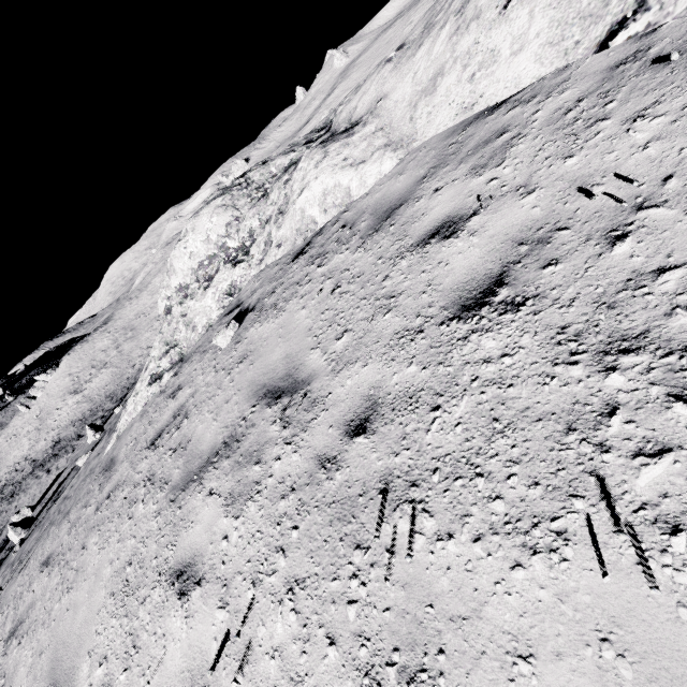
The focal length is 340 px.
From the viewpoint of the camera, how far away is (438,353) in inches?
102

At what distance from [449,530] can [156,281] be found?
252ft

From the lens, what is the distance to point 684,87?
2342 millimetres

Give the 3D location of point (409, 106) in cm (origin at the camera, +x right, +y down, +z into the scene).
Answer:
(104, -374, 543)

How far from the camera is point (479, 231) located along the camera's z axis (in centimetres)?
301

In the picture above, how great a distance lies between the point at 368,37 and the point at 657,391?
3711 inches

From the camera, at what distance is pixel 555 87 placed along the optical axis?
3355 mm

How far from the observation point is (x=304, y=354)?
3920 mm

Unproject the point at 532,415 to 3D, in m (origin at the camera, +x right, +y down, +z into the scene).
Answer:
(1.06, 0.40, 1.91)

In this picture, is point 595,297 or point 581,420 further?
point 595,297

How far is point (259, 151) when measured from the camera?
244 ft

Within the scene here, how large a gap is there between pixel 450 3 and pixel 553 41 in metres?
3.39

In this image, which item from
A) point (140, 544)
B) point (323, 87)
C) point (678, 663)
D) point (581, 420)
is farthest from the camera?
point (323, 87)

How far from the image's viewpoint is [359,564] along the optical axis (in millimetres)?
2152

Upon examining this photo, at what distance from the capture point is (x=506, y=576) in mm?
1621

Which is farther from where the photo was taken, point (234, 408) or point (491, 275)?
point (234, 408)

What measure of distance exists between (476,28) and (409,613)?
21.2 feet

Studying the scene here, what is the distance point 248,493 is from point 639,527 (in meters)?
2.91

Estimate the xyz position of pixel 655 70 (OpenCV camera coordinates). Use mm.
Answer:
(2349, -2058, 2588)

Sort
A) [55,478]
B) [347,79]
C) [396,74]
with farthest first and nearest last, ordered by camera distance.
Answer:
[347,79]
[55,478]
[396,74]

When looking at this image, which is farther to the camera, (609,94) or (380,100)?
(380,100)

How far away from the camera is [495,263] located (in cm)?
269

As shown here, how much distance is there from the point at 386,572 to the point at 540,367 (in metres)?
1.50
